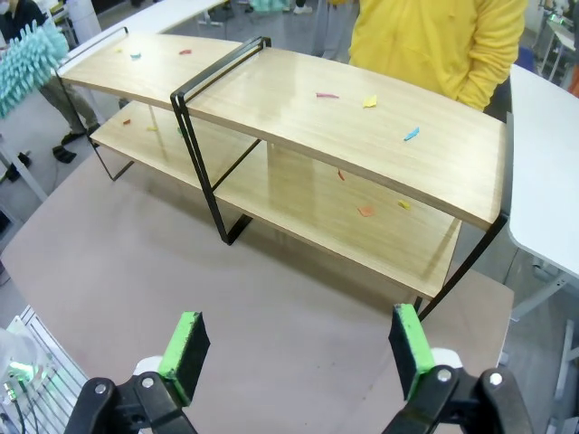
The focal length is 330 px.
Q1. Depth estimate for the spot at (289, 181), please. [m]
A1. Maybe 0.55 metres.

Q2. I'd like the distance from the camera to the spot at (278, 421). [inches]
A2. Roughly 19 inches.

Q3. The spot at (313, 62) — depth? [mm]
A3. Approximately 447 millimetres.

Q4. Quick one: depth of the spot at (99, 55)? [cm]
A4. The spot at (99, 55) sits about 56 centimetres away.

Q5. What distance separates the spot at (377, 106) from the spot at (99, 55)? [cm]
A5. That's roughly 59 centimetres.

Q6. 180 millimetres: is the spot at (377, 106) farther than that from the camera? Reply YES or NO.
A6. YES

